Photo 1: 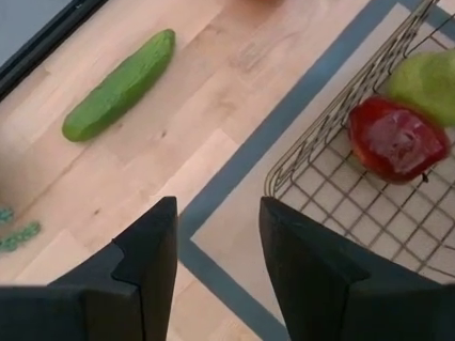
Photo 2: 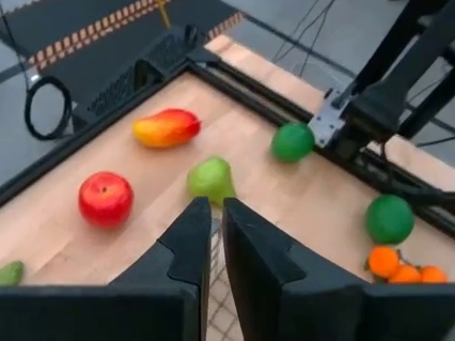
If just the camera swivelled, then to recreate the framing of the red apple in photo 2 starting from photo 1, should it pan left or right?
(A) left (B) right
(B) right
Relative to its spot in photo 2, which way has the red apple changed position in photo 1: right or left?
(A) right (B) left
(A) right
